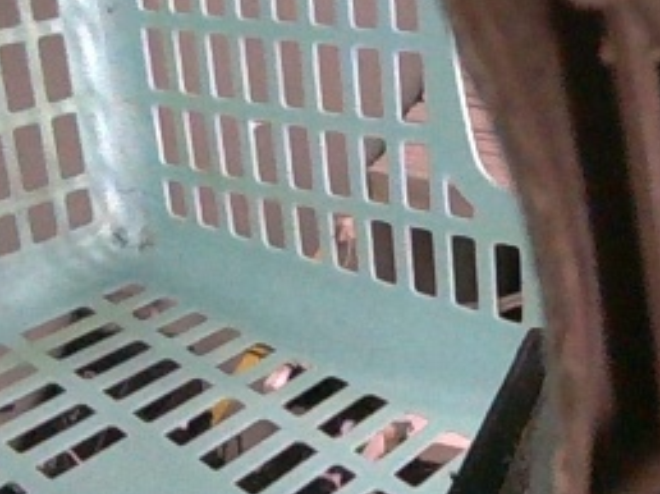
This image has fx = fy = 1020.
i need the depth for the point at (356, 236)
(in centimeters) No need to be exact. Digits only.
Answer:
33
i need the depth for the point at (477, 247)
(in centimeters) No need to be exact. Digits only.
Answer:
29
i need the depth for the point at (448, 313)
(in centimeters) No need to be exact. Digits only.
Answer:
30
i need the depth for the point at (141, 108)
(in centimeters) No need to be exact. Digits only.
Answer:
37
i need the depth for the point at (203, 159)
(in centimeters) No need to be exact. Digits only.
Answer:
37
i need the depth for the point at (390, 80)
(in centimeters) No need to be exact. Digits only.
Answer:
29
